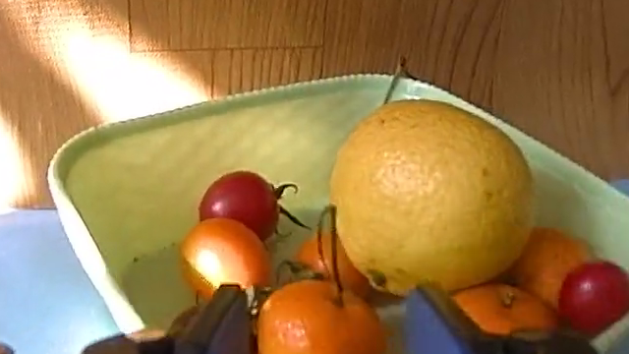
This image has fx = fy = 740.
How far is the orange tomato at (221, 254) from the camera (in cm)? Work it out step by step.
Real size ≈ 3.0 cm
Opposite edges: (181, 262), (266, 246)
Size in the image = √((266 - 181)² + (262 - 246)²) = 86 px
Distance = focal length · real size / size in the image = 740 · 3.0 / 86 = 25.8 cm
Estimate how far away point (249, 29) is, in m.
0.331
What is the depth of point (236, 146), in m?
0.295
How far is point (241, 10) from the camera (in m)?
0.325
